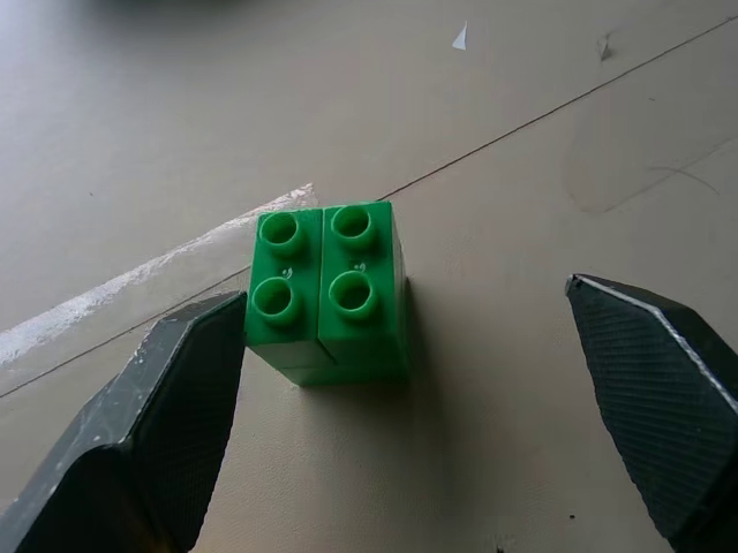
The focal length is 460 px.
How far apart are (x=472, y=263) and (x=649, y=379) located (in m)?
0.067

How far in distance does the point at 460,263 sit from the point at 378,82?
0.288ft

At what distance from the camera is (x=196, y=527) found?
0.071 metres

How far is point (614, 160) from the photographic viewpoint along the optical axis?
142mm

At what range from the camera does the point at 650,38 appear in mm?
163

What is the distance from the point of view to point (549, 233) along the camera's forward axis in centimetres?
13.4

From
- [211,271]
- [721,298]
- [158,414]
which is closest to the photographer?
[158,414]

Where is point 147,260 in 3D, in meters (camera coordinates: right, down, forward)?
(-0.077, -0.006, 0.157)

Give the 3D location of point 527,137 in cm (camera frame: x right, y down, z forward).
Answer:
(5.3, -4.7, 15.2)

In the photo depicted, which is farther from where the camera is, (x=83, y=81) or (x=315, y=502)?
(x=83, y=81)

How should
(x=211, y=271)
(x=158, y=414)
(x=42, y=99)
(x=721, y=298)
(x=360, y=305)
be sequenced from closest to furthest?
1. (x=158, y=414)
2. (x=360, y=305)
3. (x=721, y=298)
4. (x=211, y=271)
5. (x=42, y=99)

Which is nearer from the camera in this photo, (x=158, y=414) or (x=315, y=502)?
(x=158, y=414)

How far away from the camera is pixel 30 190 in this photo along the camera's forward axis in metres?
0.188

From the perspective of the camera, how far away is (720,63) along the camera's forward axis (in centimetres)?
15.2

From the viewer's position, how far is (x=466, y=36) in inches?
7.15

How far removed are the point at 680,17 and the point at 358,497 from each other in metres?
0.198

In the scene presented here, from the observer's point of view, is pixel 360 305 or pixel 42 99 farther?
pixel 42 99

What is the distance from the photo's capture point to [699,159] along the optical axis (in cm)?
13.7

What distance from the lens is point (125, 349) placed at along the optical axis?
0.141 m

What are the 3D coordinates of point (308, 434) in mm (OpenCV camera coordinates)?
(-16, 41, 118)

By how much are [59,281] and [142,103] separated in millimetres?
90

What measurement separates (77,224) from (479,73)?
0.163 m

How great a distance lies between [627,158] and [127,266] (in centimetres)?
17.0
